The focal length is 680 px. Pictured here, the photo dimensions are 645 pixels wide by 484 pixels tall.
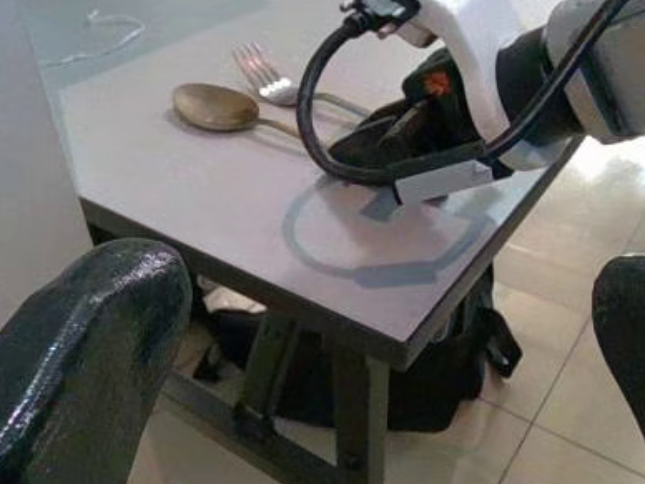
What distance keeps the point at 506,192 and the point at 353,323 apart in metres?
0.116

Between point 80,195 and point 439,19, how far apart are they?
19.9 centimetres

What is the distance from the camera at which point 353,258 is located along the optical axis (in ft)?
0.966

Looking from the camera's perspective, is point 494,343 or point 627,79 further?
point 494,343

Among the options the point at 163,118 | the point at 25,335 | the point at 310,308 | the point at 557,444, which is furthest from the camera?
the point at 557,444

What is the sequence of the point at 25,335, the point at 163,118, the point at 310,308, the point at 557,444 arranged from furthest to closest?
the point at 557,444
the point at 163,118
the point at 310,308
the point at 25,335

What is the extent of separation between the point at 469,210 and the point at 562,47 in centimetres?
9.9

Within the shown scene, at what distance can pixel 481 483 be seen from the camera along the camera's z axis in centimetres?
90.8

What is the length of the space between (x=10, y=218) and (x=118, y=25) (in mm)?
307

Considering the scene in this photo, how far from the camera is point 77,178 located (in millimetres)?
355

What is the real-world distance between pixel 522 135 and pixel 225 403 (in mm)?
361

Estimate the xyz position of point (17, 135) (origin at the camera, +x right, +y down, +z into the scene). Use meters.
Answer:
(-0.120, -0.042, 0.264)

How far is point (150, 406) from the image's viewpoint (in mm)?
92

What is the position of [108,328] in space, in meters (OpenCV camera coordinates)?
(-0.023, 0.009, 0.074)

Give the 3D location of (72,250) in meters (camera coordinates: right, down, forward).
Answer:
(-0.115, 0.004, 0.311)

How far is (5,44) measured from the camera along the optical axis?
0.806ft

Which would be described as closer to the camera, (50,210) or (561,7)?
(561,7)

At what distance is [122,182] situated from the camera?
35.1 cm

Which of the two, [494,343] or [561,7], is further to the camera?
[494,343]

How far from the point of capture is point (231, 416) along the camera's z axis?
52.0cm

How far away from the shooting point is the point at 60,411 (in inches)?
2.52

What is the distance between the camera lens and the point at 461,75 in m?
0.266

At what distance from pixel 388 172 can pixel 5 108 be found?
0.153 m
